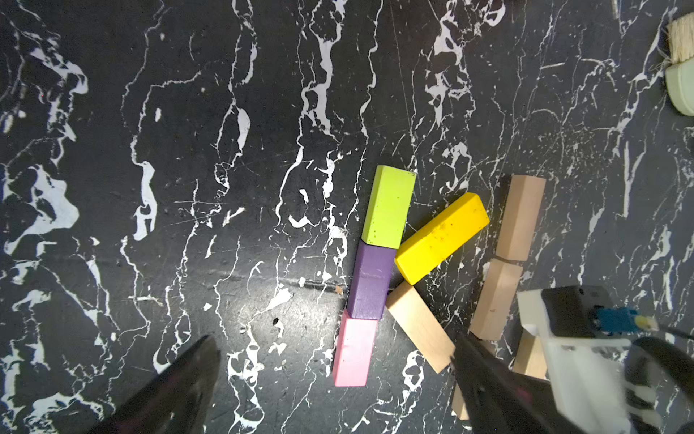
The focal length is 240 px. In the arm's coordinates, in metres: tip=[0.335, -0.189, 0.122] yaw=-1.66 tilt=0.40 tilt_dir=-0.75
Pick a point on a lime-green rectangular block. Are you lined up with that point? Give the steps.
Lime-green rectangular block: at (394, 181)
Where the gripper would land: (307, 256)
Gap right in the image ~ 0.069 m
Gap up in the image ~ 0.057 m
Image right, in the arm's axes = (cos(yaw), sin(yaw)) = (cos(-1.66), sin(-1.66)) = (-0.089, -0.996)
Image up, in the arm's axes = (-sin(yaw), cos(yaw)) = (0.996, -0.089)
Move = gap right * image right + gap up * image up = 0.069 * (-0.089, -0.996) + 0.057 * (0.996, -0.089) = (0.051, -0.074) m
Goal = tip + move = (0.335, -0.189) + (0.051, -0.074) = (0.386, -0.263) m
Distance to move = sqrt(0.051**2 + (-0.074)**2) = 0.090 m
Lined up (within 0.02 m)? 0.090 >= 0.02, so no
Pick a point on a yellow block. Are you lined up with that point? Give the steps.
Yellow block: at (461, 220)
Where the gripper would land: (307, 256)
Gap right in the image ~ 0.133 m
Gap up in the image ~ 0.025 m
Image right, in the arm's axes = (cos(yaw), sin(yaw)) = (cos(-1.66), sin(-1.66)) = (-0.089, -0.996)
Image up, in the arm's axes = (-sin(yaw), cos(yaw)) = (0.996, -0.089)
Move = gap right * image right + gap up * image up = 0.133 * (-0.089, -0.996) + 0.025 * (0.996, -0.089) = (0.013, -0.135) m
Goal = tip + move = (0.335, -0.189) + (0.013, -0.135) = (0.348, -0.324) m
Distance to move = sqrt(0.013**2 + (-0.135)**2) = 0.136 m
Lined up (within 0.02 m)? 0.136 >= 0.02, so no
